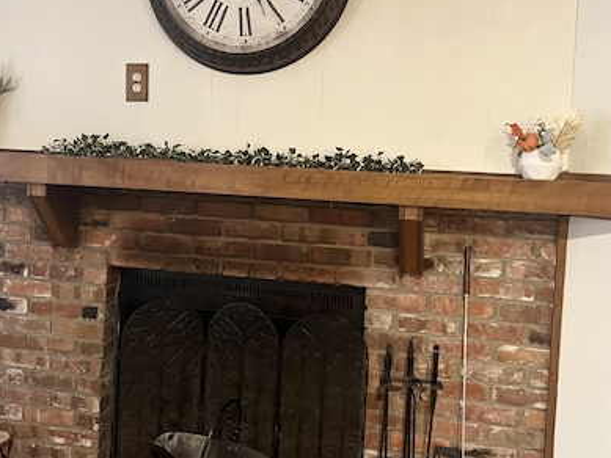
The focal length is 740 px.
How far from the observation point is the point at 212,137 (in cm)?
239

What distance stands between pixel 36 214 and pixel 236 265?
2.29 feet

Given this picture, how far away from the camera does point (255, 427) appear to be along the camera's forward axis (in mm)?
2512

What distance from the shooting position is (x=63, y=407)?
8.69 ft

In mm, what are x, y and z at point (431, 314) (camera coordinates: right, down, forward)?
(391, 266, 2350)

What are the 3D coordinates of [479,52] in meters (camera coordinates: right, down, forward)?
(0.51, -0.52, 2.18)

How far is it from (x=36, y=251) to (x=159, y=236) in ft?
1.54

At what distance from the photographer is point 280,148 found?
2339mm

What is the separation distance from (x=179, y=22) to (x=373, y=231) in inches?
36.0

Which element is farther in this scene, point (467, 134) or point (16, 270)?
point (16, 270)

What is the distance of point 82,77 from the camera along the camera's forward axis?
8.13 ft

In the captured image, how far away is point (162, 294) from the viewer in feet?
8.67

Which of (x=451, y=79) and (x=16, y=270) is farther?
(x=16, y=270)

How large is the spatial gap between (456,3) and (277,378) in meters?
1.31

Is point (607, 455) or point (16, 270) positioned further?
point (16, 270)

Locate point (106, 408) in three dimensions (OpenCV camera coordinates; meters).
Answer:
(-0.72, 0.65, 2.67)

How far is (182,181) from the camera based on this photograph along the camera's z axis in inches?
85.0

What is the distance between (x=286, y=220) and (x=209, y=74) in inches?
21.2

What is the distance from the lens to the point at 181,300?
102 inches

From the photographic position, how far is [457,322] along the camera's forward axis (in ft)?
7.65

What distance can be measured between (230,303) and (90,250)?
54 cm
